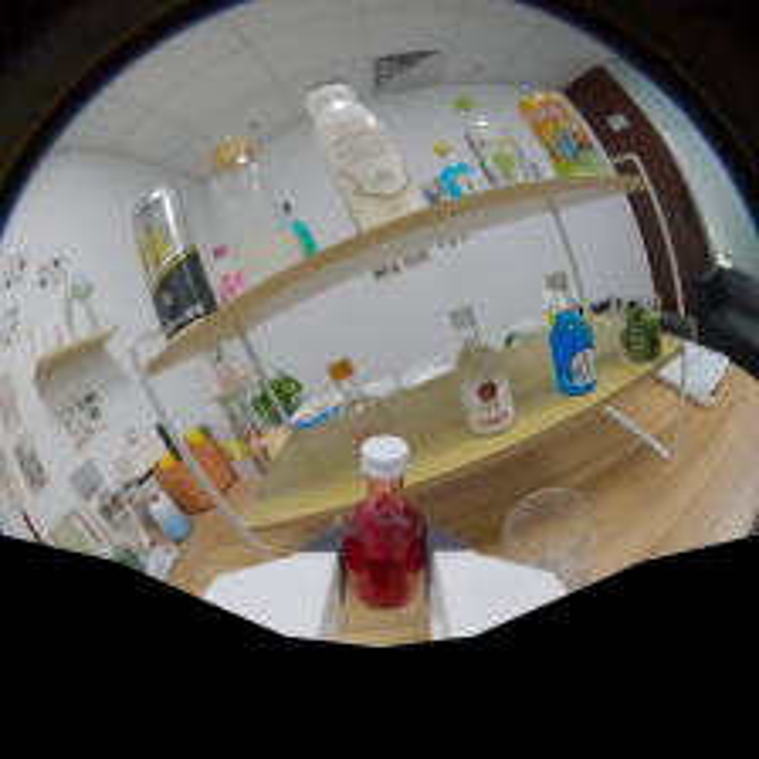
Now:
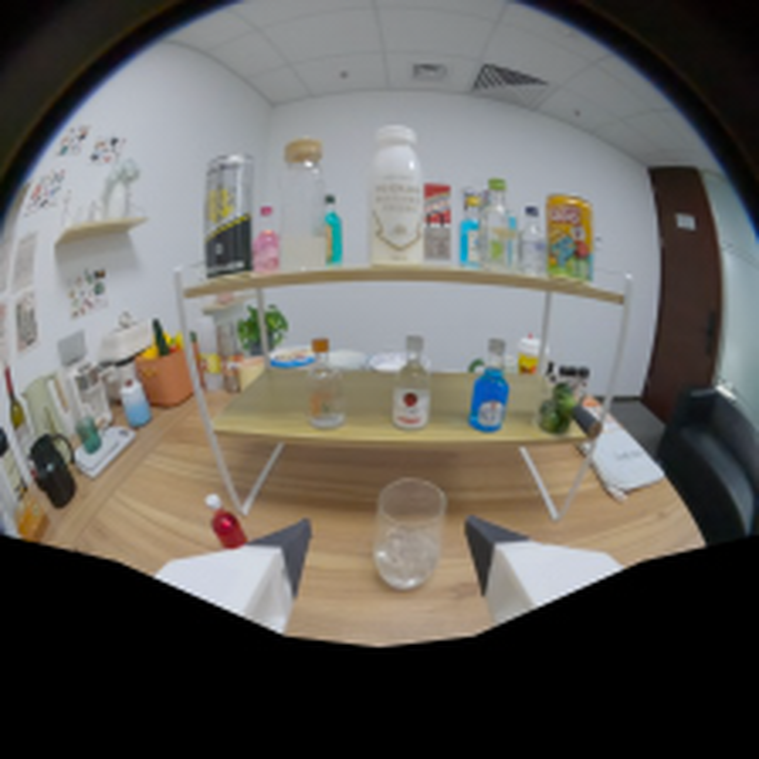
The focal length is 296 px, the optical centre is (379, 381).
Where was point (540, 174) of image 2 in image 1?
hidden
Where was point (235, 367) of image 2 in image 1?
[261, 444]
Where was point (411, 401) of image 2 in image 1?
[490, 393]
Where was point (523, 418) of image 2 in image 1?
[611, 360]
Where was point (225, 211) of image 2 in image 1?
[162, 252]
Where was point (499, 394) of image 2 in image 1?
[585, 339]
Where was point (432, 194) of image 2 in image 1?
hidden
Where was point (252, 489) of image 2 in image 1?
hidden
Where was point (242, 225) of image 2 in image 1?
[187, 261]
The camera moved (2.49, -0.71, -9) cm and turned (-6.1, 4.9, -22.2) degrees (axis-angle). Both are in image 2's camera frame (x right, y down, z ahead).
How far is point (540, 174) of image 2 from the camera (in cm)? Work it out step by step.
Same point in image 1: hidden, so can't triangulate
Estimated depth ≈ 154.0 cm
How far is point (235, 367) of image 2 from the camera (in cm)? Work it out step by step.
Same point in image 1: (261, 444)
Lens distortion: too large to triangulate
Estimated depth ≈ 74.1 cm
